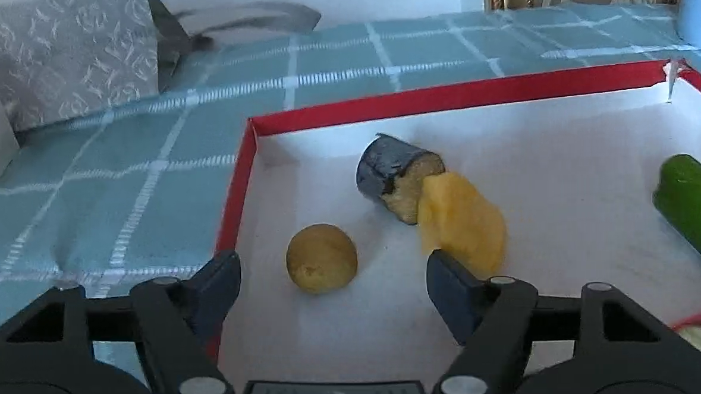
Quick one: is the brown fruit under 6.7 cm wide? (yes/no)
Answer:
yes
